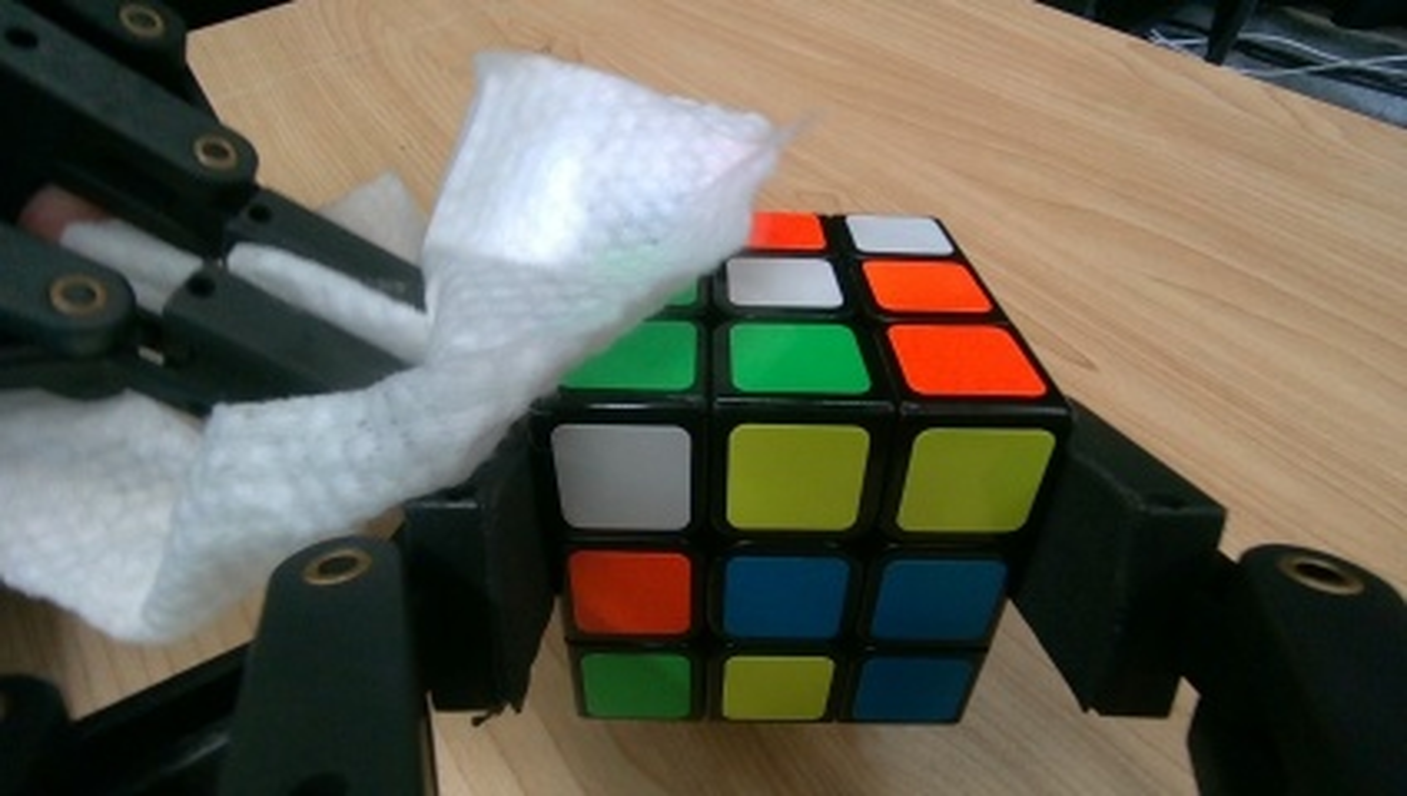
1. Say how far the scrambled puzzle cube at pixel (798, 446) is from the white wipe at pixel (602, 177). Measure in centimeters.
Close to 4.1 cm.
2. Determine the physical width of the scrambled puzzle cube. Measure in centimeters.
Around 5.3 cm across.
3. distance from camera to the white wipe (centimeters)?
8.7 cm, roughly.
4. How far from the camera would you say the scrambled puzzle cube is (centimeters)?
7.2 cm, roughly.
